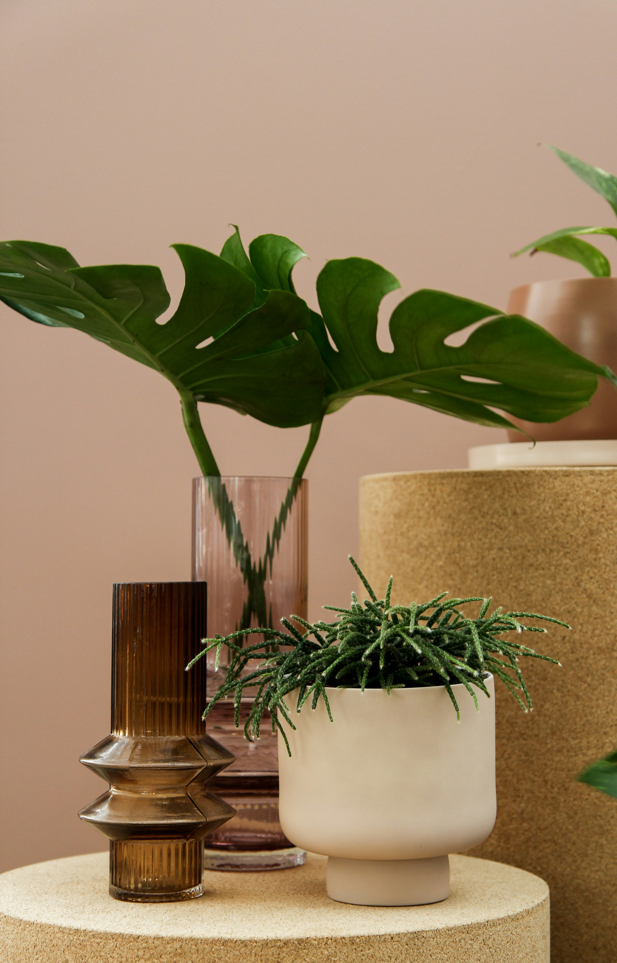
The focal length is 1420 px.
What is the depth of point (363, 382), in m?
1.345
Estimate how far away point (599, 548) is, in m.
1.347
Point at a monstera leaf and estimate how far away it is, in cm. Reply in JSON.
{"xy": [421, 345], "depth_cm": 126.1}
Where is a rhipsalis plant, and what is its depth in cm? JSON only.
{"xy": [374, 654], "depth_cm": 116.9}
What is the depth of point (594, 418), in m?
1.393
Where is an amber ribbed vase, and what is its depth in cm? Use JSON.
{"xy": [157, 746], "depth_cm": 117.5}
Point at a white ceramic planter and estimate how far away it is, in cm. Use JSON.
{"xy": [390, 788], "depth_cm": 111.5}
